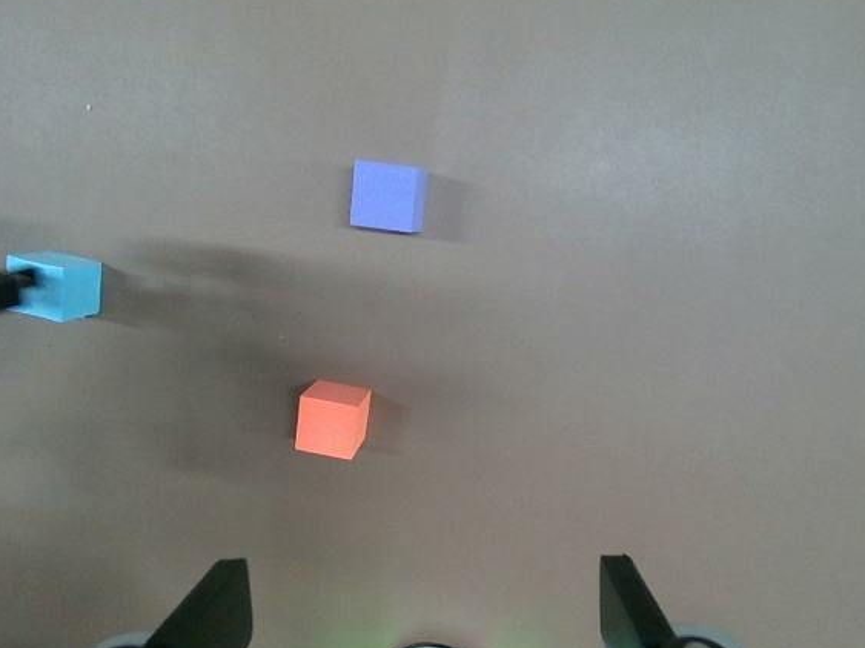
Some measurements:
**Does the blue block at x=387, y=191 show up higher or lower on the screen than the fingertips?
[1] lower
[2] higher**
[2] higher

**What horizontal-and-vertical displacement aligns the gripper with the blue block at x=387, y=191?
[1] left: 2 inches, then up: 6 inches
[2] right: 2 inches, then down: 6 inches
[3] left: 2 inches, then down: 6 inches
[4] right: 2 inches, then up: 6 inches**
[1] left: 2 inches, then up: 6 inches

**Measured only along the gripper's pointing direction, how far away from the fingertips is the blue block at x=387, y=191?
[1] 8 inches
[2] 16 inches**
[2] 16 inches

